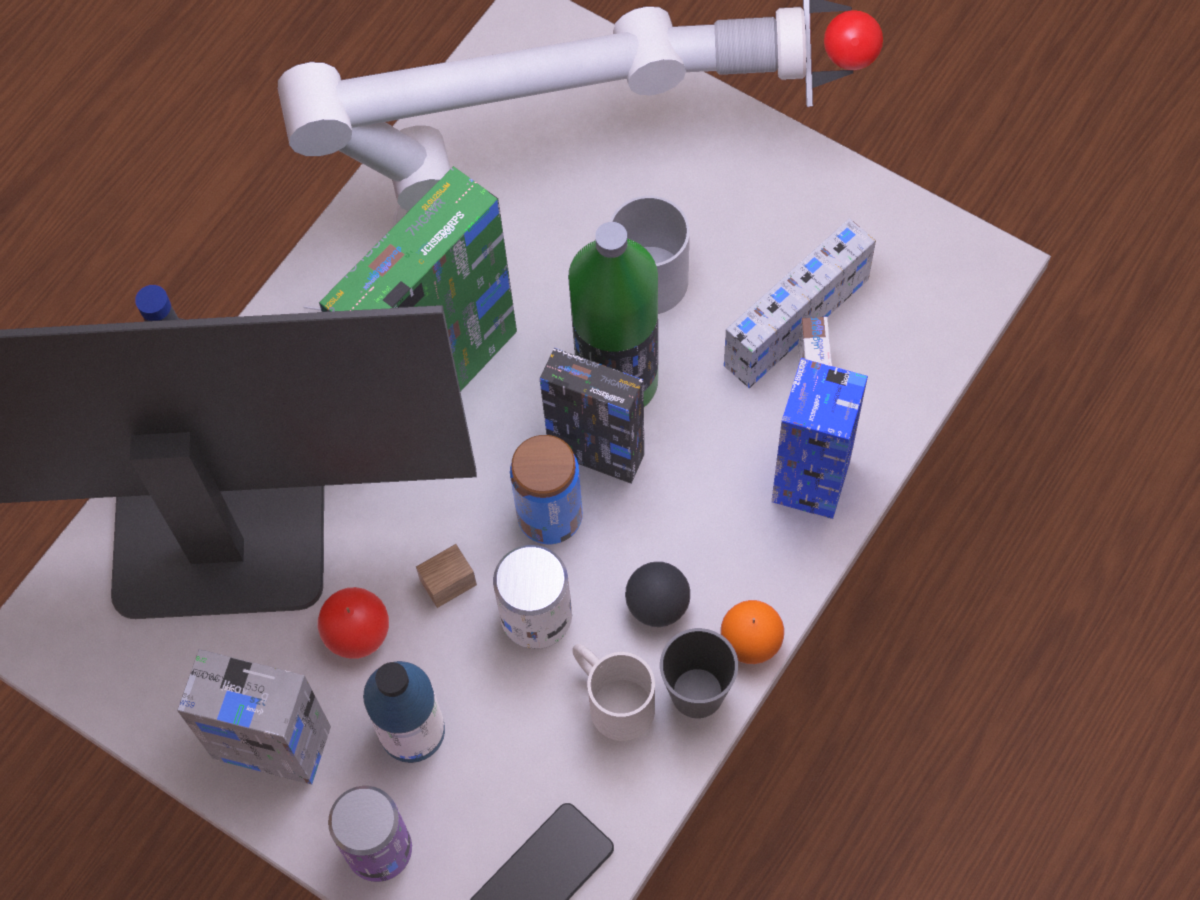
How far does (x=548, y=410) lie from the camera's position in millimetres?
2094

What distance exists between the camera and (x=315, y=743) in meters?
2.031

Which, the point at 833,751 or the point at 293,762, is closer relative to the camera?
the point at 293,762

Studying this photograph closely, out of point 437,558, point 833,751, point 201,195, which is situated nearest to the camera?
point 437,558

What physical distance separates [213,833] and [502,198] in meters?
0.945

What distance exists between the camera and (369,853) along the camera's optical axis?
1908 millimetres

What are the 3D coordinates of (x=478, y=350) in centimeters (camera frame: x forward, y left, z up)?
(219.9, 12.9, 10.6)

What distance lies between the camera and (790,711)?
8.953 feet

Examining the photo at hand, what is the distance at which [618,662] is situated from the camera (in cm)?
203.7

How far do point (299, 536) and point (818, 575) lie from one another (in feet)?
1.778

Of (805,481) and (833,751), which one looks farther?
(833,751)

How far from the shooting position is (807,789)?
2.686m

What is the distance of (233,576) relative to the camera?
2.140 meters

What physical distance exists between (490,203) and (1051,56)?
1433 mm

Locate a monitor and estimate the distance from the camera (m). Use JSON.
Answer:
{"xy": [227, 434], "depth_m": 1.923}

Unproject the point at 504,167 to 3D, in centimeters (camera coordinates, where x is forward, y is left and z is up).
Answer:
(234.4, 10.8, 32.1)

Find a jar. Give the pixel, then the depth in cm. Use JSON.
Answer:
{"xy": [546, 489], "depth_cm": 203.1}

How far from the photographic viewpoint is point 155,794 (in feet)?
8.881

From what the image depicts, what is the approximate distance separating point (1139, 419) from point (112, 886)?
1526 millimetres
